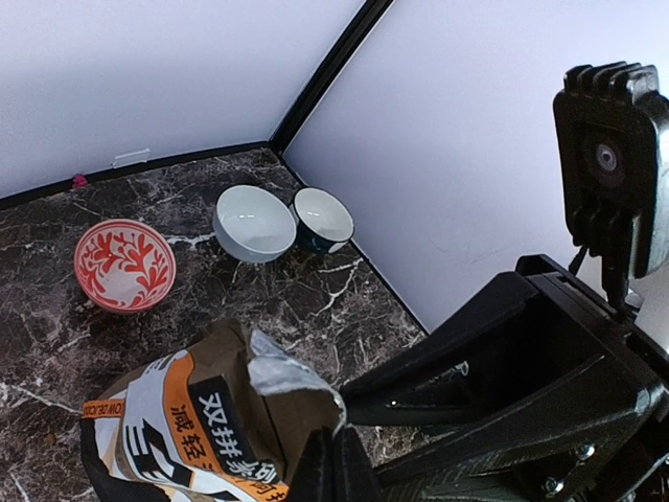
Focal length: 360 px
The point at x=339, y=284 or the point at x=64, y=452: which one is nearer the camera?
point at x=64, y=452
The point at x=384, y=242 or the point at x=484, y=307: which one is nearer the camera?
point at x=484, y=307
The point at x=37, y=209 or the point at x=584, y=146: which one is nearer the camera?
point at x=584, y=146
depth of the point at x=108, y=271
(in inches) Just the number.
14.2
